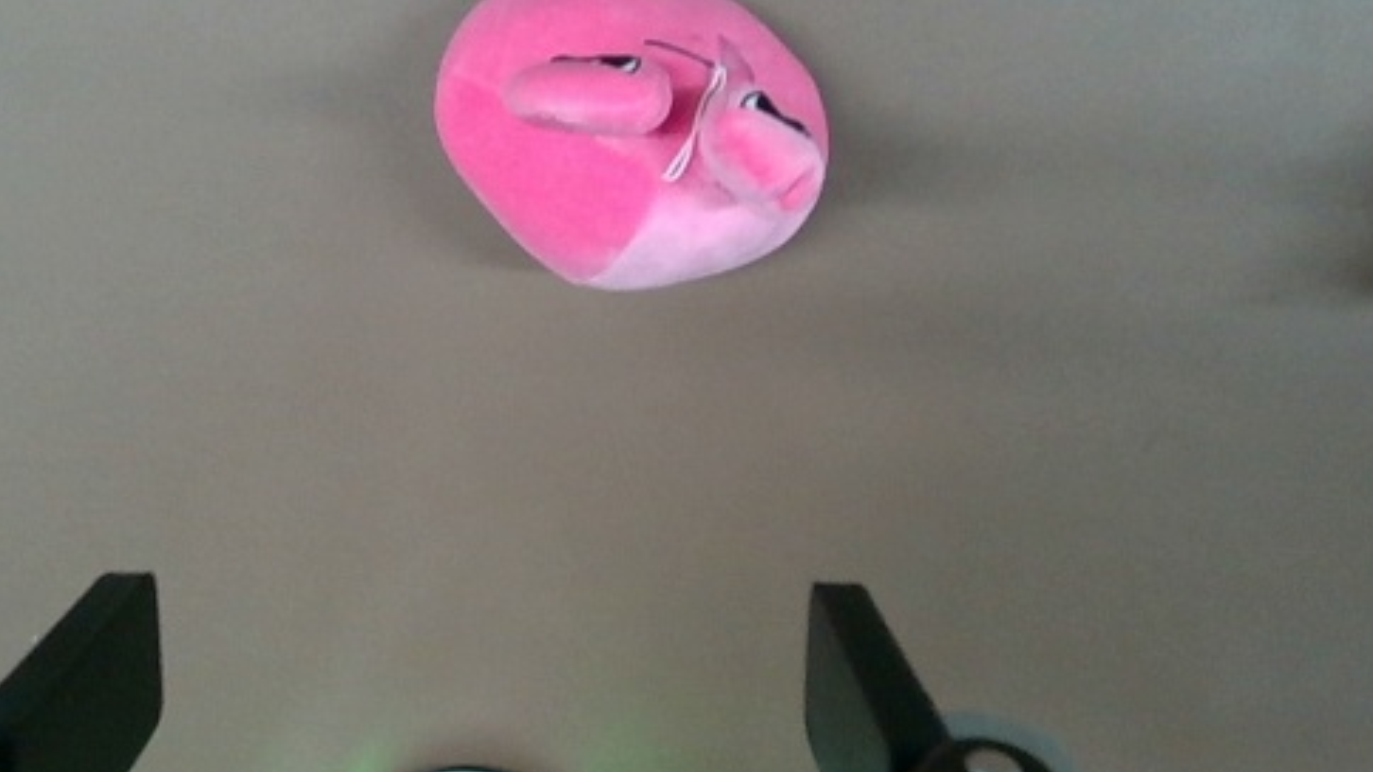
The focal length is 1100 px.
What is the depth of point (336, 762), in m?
0.692
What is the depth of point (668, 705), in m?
0.666
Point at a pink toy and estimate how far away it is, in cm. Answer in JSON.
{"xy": [631, 117], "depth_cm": 40.3}
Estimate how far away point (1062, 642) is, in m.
0.639
